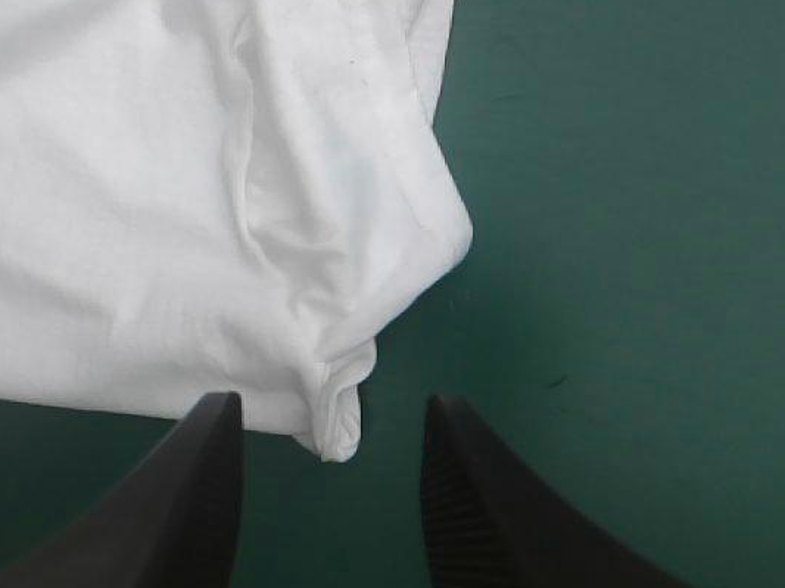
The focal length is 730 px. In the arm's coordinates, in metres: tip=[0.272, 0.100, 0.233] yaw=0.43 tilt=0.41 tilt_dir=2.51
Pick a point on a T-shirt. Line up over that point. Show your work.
T-shirt: pixel (340, 378)
Spot straight below the gripper: (409, 340)
Error right in the image ≈ -0.021 m
Error up in the image ≈ -0.011 m
Image right, in the arm's axes = (cos(yaw), sin(yaw)) = (cos(0.43), sin(0.43)) = (0.909, 0.417)
Image up, in the arm's axes = (-sin(yaw), cos(yaw)) = (-0.417, 0.909)
Move = error right × image right + error up × image up = -0.021 × (0.909, 0.417) + (-0.011) × (-0.417, 0.909) = (-0.015, -0.019) m
Target = tip + move = (0.272, 0.100) + (-0.015, -0.019) = (0.257, 0.081) m
Length of the move = √((-0.015)² + (-0.019)²) = 0.024 m
Already lined up (within 0.02 m)? 0.024 ≥ 0.02, so no
